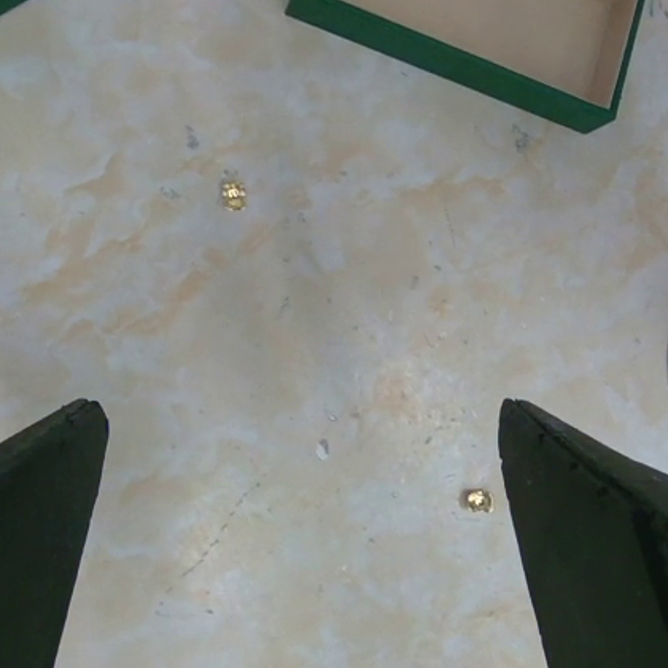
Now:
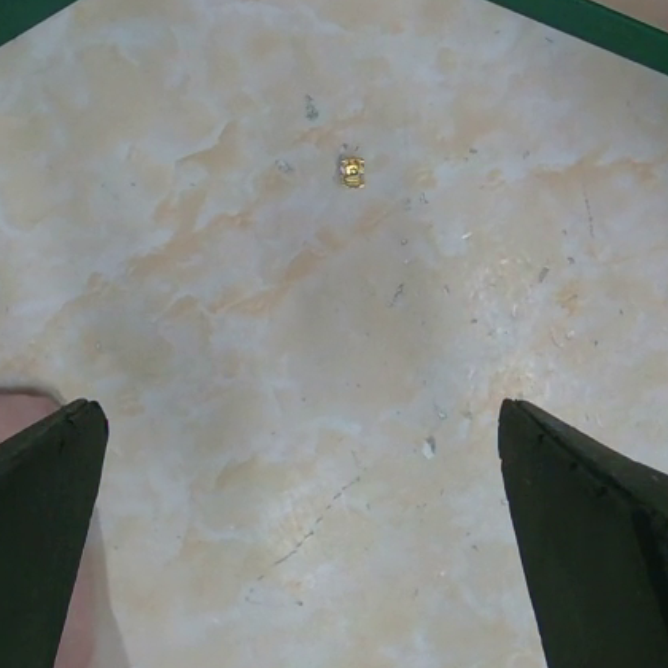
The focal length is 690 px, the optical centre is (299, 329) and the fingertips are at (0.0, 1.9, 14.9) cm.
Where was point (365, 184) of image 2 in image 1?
[246, 206]
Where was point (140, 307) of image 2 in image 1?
[35, 333]
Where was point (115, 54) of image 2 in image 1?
out of view
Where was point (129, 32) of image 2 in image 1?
[12, 70]
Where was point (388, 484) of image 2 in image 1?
[287, 487]
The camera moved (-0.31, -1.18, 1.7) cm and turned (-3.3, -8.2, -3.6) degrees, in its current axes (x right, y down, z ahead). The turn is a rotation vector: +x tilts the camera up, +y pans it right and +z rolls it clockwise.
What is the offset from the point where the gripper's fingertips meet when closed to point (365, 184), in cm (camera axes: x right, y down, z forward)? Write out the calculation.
In image 1: (246, 206)
Lens distortion: small
Without the rotation = (246, 206) rotated by (3.3, 8.2, 3.6) degrees = (354, 164)
Disparity in y = 164 - 184 = -20 px
Pixels from centre = 164 - 329 = -165 px
Depth = (focal length * move down - pixels from centre * move ahead) / disparity = (690 * (-1.18) - (-165) * 1.7) / (-20) = (-814.2 - (-280.5)) / (-20) = -533.7 / (-20) = 26.7 cm
Right of the camera = (x - centre x) * depth / focal length = (365 - 299) * 26.7 / 690 = 2.6 cm
Down from the camera = (y - centre y) * depth / focal length = (184 - 329) * 26.7 / 690 = -5.6 cm
Offset = (right, down, depth) - fingertips = (2.6, -5.6, 26.7) - (0.0, 1.9, 14.9) = (2.6, -7.5, 11.8) cm
Between the fingers? no
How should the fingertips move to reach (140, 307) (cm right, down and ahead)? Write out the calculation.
In image 1: (35, 333)
Lens distortion: small
Without the rotation = (35, 333) rotated by (3.3, 8.2, 3.6) degrees = (144, 281)
Disparity in y = 281 - 307 = -26 px
Pixels from centre = 281 - 329 = -48 px
Depth = (focal length * move down - pixels from centre * move ahead) / disparity = (690 * (-1.18) - (-48) * 1.7) / (-26) = (-814.2 - (-81.6)) / (-26) = -732.6 / (-26) = 28.2 cm
Right of the camera = (x - centre x) * depth / focal length = (140 - 299) * 28.2 / 690 = -6.5 cm
Down from the camera = (y - centre y) * depth / focal length = (307 - 329) * 28.2 / 690 = -0.9 cm
Offset = (right, down, depth) - fingertips = (-6.5, -0.9, 28.2) - (0.0, 1.9, 14.9) = (-6.5, -2.8, 13.3) cm
Between the fingers? no
